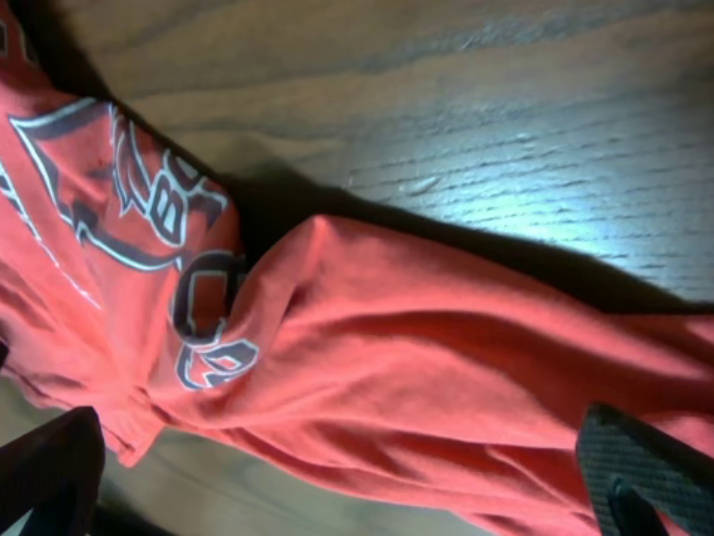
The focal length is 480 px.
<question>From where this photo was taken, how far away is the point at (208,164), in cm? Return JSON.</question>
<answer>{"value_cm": 18.8}</answer>
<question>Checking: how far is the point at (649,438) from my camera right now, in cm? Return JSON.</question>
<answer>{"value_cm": 7.8}</answer>
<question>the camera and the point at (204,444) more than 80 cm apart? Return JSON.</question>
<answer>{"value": false}</answer>
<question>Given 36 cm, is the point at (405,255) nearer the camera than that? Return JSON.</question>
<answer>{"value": true}</answer>
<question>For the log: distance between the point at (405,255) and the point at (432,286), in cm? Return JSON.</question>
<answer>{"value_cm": 1.3}</answer>
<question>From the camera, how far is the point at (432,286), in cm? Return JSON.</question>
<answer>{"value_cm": 15.9}</answer>
